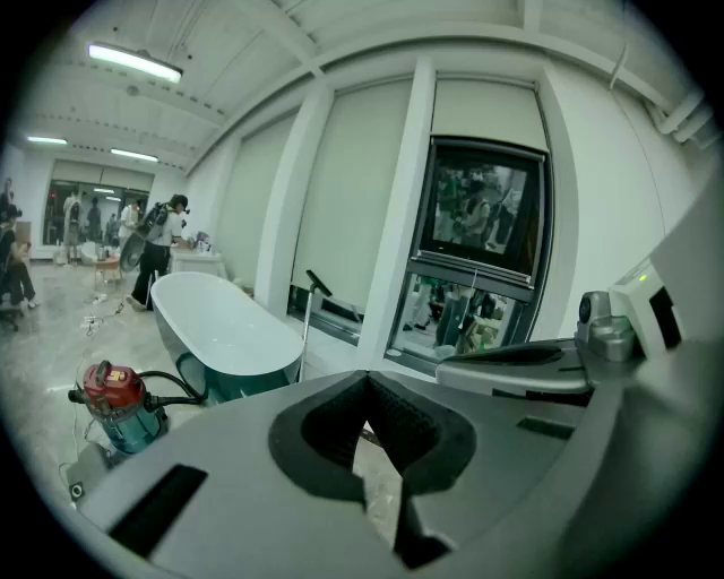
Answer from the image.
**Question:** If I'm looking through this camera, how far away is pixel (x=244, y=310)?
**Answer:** 117.9 centimeters

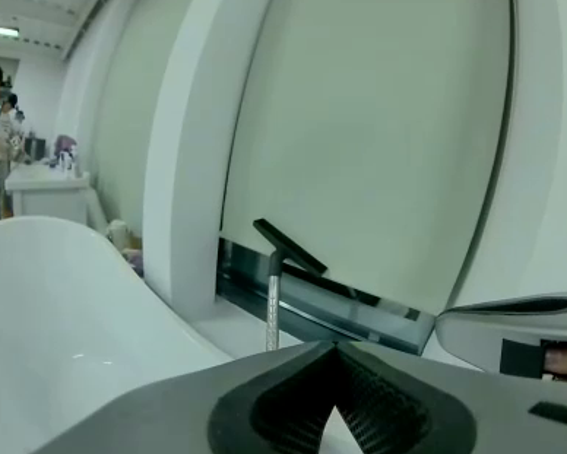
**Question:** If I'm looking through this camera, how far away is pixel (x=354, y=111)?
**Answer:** 51.8 centimeters

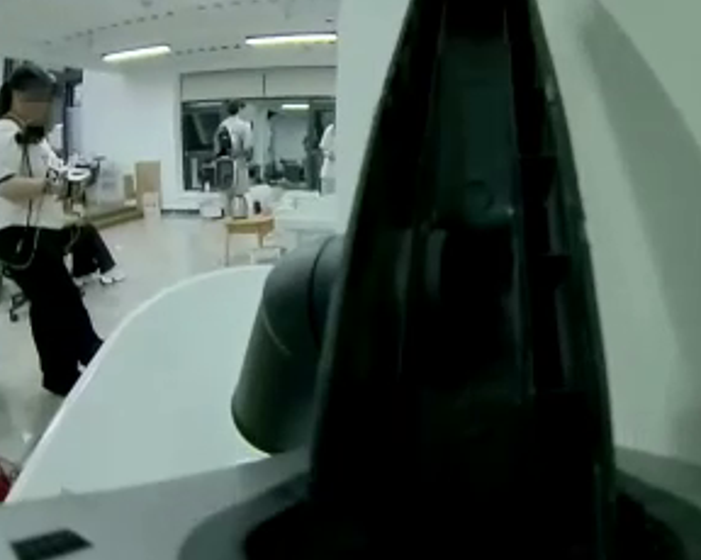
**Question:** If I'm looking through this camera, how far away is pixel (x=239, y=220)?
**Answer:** 373.3 centimeters

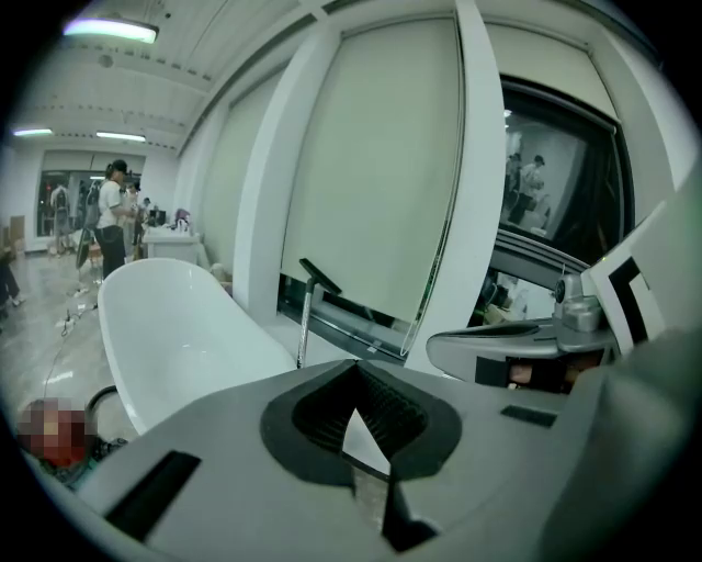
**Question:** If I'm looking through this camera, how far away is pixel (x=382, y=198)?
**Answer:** 60.3 centimeters

